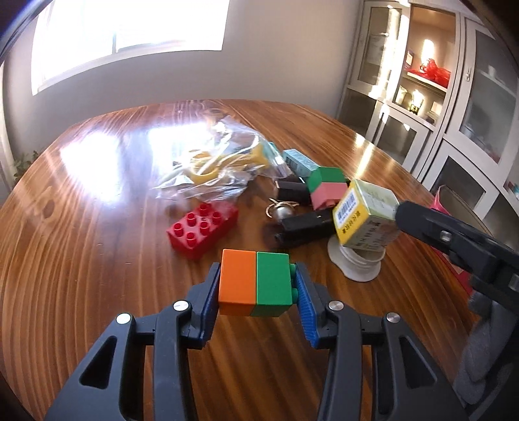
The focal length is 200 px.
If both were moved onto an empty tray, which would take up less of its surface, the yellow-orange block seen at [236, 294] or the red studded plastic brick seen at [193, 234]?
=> The yellow-orange block.
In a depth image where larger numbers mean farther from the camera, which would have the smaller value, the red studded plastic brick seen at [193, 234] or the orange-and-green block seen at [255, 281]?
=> The orange-and-green block.
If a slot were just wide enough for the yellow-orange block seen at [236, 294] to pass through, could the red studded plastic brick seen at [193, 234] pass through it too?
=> No.
